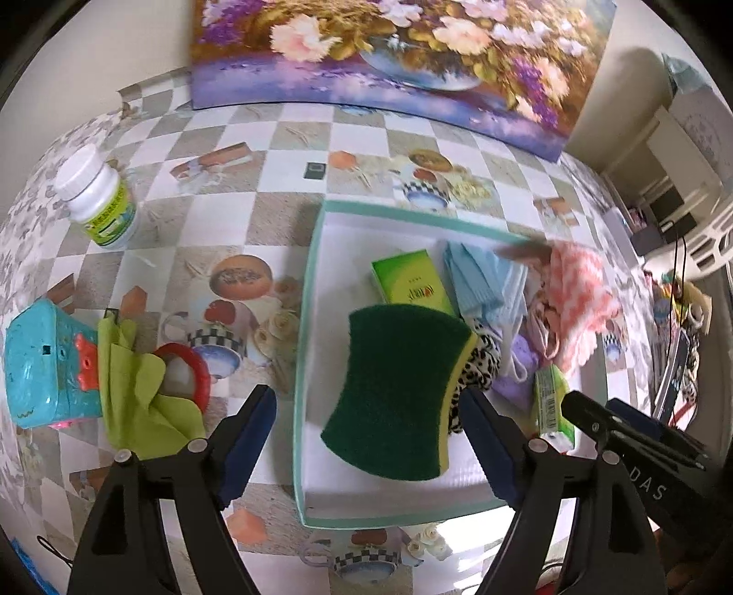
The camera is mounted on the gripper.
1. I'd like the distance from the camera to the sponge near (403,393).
144 millimetres
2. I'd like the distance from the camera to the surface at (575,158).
409 millimetres
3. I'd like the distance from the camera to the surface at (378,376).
152 millimetres
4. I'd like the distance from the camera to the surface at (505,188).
298 millimetres
